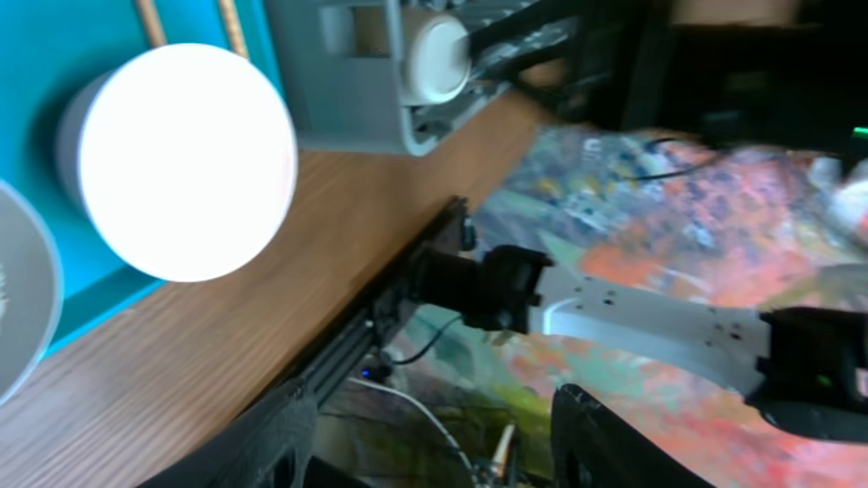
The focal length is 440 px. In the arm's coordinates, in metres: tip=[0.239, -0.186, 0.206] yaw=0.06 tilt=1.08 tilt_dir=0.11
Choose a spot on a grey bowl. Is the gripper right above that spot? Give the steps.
Grey bowl: pixel (31, 289)
Where the gripper would land: (31, 239)
Error right in the picture: about -0.005 m
Error up in the picture: about -0.021 m
Picture right, in the arm's axes = (cos(yaw), sin(yaw)) = (cos(0.06), sin(0.06)) = (0.998, 0.060)
Picture up, in the arm's axes = (-sin(yaw), cos(yaw)) = (-0.060, 0.998)
Move = error right * picture right + error up * picture up = -0.005 * (0.998, 0.060) + (-0.021) * (-0.060, 0.998) = (-0.004, -0.021) m
Goal = tip + move = (0.239, -0.186) + (-0.004, -0.021) = (0.235, -0.207) m
Length of the move = sqrt((-0.004)^2 + (-0.021)^2) = 0.021 m
Lined up (within 0.02 m)? 0.021 >= 0.02, so no
